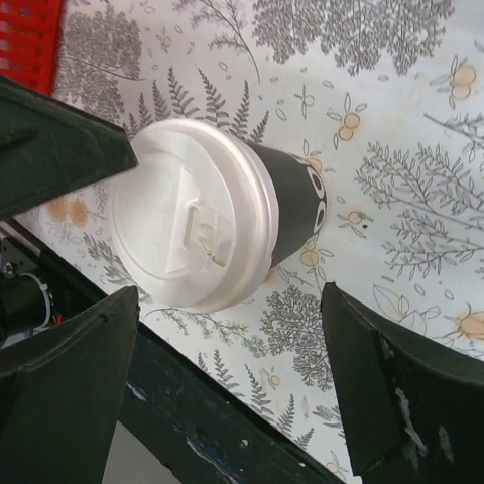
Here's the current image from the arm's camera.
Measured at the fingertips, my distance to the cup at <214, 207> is 3.8 centimeters.
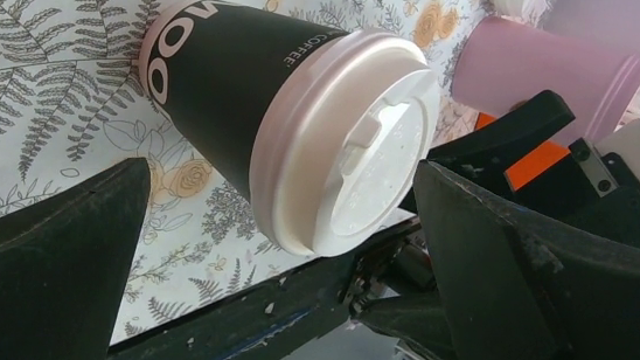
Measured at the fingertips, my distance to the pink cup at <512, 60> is 38.9 centimeters.
